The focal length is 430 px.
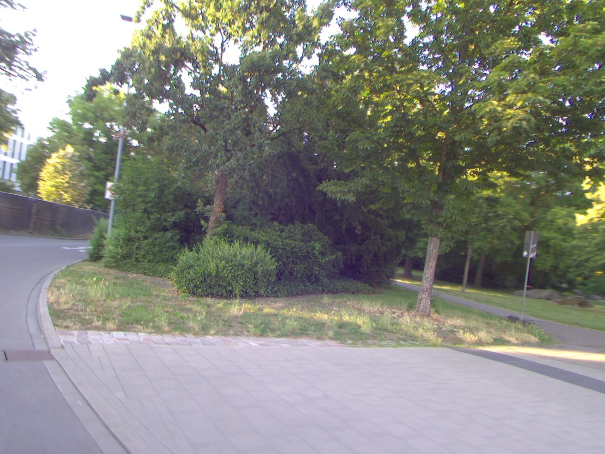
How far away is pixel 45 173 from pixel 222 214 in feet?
84.2

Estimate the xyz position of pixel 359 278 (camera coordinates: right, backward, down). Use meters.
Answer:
(2.66, -20.44, 2.34)

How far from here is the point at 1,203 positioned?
949 inches

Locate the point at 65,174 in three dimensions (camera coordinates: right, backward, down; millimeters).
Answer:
(-18857, -33098, -3998)

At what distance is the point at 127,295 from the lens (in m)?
8.94

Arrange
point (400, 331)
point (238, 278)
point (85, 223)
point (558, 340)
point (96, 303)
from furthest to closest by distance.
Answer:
point (85, 223) > point (558, 340) > point (238, 278) > point (400, 331) > point (96, 303)

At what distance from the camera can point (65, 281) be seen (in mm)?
9925

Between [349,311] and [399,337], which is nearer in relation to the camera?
[399,337]

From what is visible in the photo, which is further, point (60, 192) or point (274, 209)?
point (60, 192)

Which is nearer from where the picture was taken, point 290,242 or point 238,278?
point 238,278

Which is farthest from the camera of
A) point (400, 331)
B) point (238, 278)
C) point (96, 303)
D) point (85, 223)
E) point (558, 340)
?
point (85, 223)

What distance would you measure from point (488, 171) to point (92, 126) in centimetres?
4764

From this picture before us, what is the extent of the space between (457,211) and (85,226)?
29.7m

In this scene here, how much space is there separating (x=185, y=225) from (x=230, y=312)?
661cm

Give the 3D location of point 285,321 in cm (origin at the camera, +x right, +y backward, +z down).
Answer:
(-35, -857, 183)

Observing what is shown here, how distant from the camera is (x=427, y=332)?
9.75 meters

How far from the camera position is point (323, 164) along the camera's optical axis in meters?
18.5

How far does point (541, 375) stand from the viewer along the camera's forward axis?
7.26 m

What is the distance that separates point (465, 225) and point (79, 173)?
32008 millimetres

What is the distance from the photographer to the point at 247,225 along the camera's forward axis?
14018mm

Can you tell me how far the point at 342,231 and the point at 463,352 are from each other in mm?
9612

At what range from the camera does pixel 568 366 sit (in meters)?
8.35

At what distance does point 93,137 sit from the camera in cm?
4918
